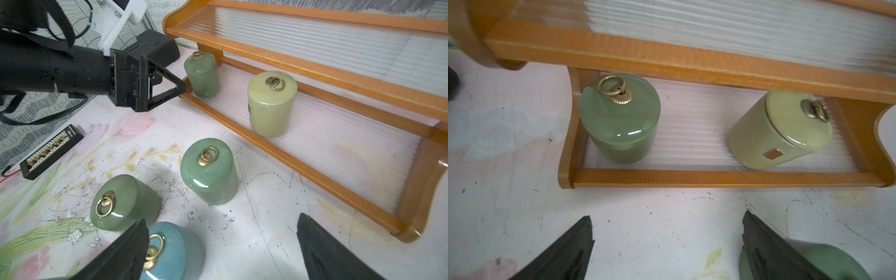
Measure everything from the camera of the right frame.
How far apart sideways are the gripper tips and the cream canister at x=770, y=135, and in what direction?
4.3 inches right.

Report the depth value at the sage canister at x=618, y=125.
5.3 inches.

Does reaching the sage canister at x=618, y=125 mean moving the hand left or right?
Left.

